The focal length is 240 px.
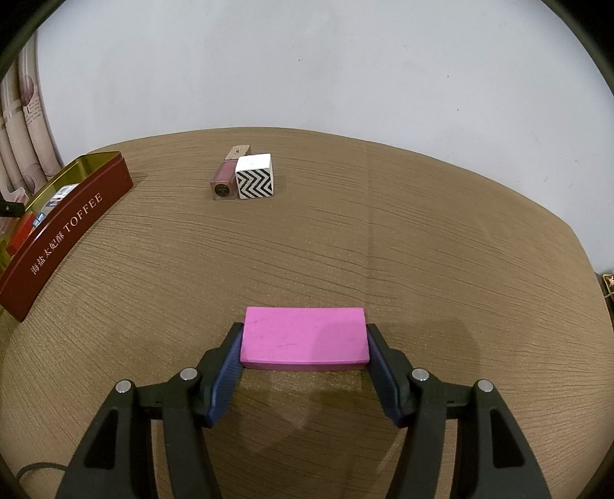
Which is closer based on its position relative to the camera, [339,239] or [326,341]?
[326,341]

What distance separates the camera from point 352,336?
4.08 inches

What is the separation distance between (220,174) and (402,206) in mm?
171

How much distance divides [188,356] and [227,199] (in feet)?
0.47

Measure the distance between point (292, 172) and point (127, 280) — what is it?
0.610 ft

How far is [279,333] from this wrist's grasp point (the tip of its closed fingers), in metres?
0.03

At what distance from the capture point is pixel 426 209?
0.651 ft

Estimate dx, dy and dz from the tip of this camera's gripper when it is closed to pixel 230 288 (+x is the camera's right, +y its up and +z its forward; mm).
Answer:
(-47, 20, 14)

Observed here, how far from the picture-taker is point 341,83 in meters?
0.26

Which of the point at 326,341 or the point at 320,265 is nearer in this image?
the point at 326,341

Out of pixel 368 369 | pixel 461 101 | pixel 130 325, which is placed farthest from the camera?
pixel 461 101

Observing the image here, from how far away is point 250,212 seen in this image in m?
0.19

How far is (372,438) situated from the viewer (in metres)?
0.09

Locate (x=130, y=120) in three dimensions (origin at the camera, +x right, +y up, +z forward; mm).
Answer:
(-383, 315, 345)

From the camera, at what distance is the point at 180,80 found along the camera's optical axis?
0.919 feet

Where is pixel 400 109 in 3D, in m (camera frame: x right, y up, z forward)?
(0.138, 0.219, 0.265)

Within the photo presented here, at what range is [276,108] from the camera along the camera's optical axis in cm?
30.9

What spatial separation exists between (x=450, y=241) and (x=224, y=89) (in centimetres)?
38.5

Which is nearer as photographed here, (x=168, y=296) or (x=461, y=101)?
(x=168, y=296)

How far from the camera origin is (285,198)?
203mm

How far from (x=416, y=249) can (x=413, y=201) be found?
0.07m

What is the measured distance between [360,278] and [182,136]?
39.8cm

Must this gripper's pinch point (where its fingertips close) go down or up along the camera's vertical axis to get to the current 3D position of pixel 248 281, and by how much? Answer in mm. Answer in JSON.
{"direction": "up", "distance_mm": 25}

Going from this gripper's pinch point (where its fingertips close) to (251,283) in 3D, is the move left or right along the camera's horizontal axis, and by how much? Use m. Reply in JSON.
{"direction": "left", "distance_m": 0.034}

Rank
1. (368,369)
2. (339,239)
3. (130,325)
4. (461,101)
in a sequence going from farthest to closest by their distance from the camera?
(461,101) → (339,239) → (130,325) → (368,369)

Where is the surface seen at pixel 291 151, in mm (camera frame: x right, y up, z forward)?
(-16, 136, 268)

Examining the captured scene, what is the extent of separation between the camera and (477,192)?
9.08 inches
